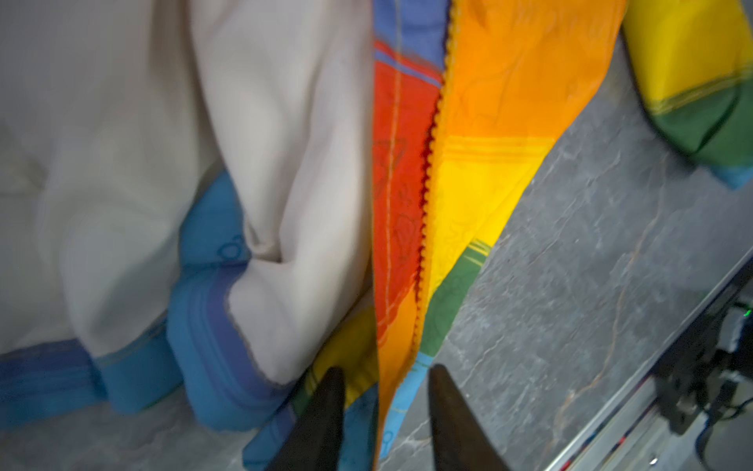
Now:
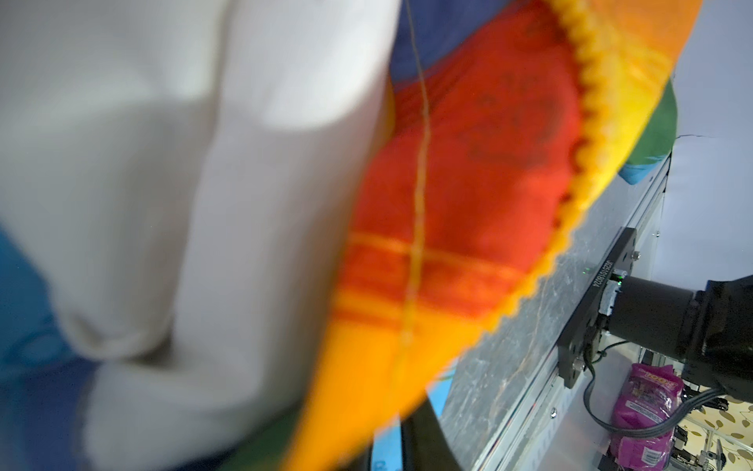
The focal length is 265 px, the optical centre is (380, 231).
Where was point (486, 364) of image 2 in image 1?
[545, 364]
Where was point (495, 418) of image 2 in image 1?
[562, 431]
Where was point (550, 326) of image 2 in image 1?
[634, 347]
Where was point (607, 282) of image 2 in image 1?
[727, 311]
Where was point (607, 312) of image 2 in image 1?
[730, 348]
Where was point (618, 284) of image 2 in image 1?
[745, 314]
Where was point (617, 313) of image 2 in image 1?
[746, 347]
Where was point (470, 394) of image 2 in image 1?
[528, 390]
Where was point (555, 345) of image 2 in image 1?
[650, 375]
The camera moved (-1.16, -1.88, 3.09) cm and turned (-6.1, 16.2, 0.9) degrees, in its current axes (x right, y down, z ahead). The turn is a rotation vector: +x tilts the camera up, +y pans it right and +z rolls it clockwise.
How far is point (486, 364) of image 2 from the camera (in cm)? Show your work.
In image 1: (545, 364)
Lens distortion: small, but non-square pixels can throw off triangulation
Depth by eye ≈ 15.8 cm
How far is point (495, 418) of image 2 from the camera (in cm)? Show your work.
In image 1: (562, 431)
Lens distortion: small, but non-square pixels can throw off triangulation
Depth by eye ≈ 18.1 cm
